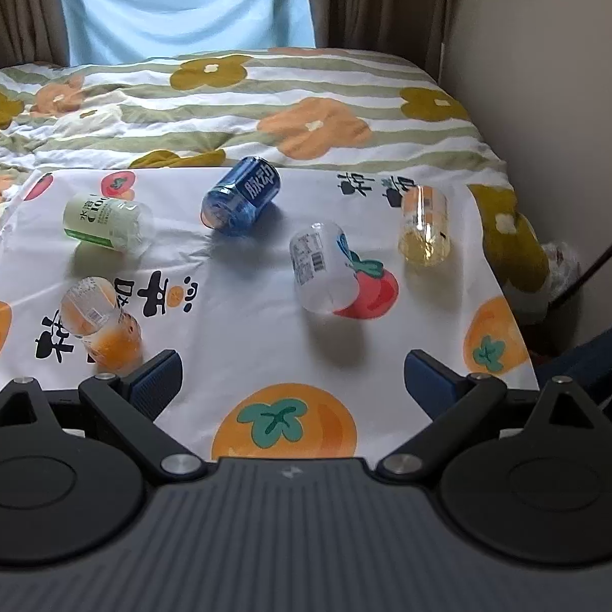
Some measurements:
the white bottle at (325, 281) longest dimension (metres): 0.09
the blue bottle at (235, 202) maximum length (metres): 0.10
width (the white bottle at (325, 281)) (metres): 0.06
